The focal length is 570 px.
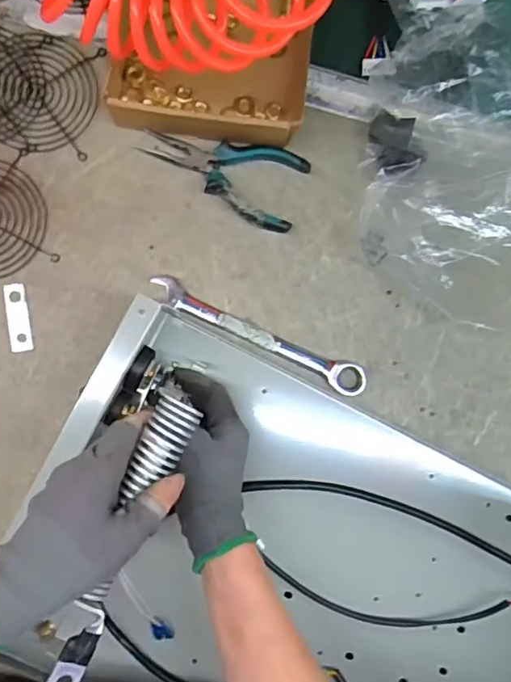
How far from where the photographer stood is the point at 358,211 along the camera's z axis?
1.801 ft

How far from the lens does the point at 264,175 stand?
0.551 meters

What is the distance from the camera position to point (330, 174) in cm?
55.4

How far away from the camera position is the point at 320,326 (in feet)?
1.812

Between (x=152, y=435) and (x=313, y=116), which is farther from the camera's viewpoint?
(x=313, y=116)

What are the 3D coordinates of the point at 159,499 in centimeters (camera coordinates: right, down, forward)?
(-6.2, 10.2, 36.8)

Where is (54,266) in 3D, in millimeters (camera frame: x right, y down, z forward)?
(-186, -69, 527)

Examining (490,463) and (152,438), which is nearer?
(152,438)

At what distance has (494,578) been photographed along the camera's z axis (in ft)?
1.707

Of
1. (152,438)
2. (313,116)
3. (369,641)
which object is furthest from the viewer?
(313,116)

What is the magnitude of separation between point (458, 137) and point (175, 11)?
1.043ft

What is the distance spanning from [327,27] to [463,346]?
1.118 feet

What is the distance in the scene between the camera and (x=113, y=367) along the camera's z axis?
1.472 ft

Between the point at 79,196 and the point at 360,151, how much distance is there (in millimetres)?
275

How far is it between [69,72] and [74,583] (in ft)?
1.476

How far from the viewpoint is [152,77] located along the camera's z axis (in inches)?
21.36

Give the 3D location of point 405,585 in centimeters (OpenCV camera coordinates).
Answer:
(13.7, 22.3, 52.1)

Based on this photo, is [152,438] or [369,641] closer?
[152,438]

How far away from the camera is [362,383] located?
0.542 m

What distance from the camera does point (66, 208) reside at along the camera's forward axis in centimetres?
53.2

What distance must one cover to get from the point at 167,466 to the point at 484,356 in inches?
13.35

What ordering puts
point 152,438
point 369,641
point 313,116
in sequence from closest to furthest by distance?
point 152,438, point 369,641, point 313,116

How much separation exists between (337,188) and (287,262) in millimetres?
90
